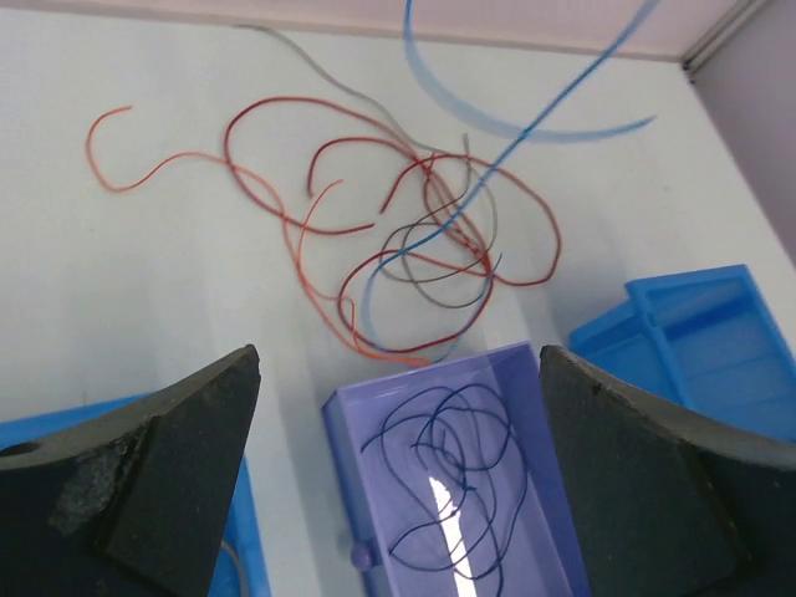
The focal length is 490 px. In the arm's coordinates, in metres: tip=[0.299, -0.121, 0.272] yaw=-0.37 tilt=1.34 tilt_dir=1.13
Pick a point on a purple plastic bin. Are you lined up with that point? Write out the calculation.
Purple plastic bin: pixel (542, 562)
Spot straight below the gripper: (297, 465)
Error right in the image ≈ 0.208 m
Error up in the image ≈ -0.071 m
Image right, in the arm's axes = (cos(yaw), sin(yaw)) = (cos(-0.37), sin(-0.37)) = (0.932, -0.362)
Image up, in the arm's axes = (-sin(yaw), cos(yaw)) = (0.362, 0.932)
Move = error right × image right + error up × image up = 0.208 × (0.932, -0.362) + (-0.071) × (0.362, 0.932) = (0.168, -0.141) m
New position = tip + move = (0.299, -0.121) + (0.168, -0.141) = (0.467, -0.262) m
Length of the move = √(0.168² + (-0.141)²) = 0.219 m
Lined up (within 0.02 m)? 0.219 ≥ 0.02, so no
